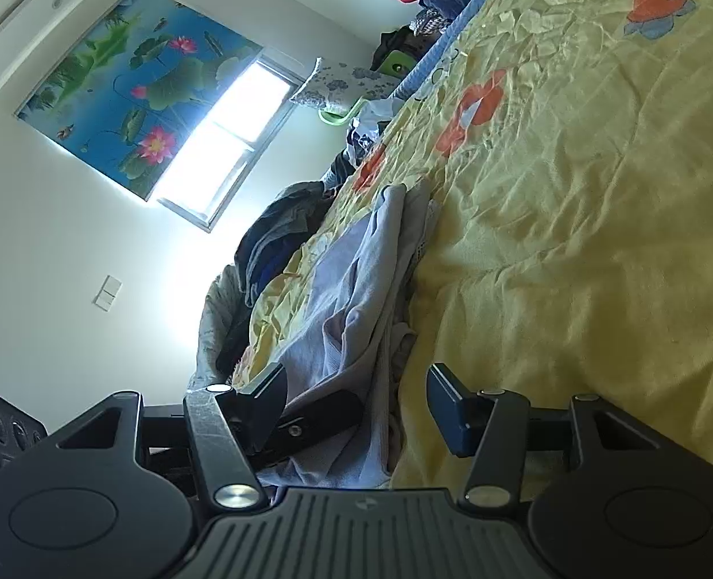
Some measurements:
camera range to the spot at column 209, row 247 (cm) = 218.1
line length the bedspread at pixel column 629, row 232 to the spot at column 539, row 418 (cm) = 7.1
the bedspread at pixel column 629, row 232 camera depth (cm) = 11.3
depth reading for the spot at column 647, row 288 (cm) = 9.7
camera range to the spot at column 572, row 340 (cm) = 11.5
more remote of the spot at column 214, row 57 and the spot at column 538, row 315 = spot at column 214, row 57
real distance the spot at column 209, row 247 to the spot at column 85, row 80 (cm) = 137.2
